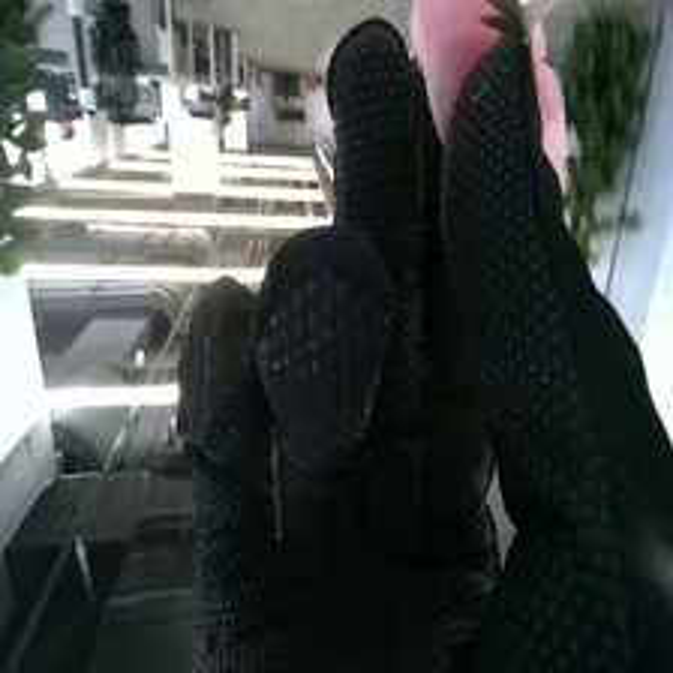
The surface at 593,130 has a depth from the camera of 1.5 m.
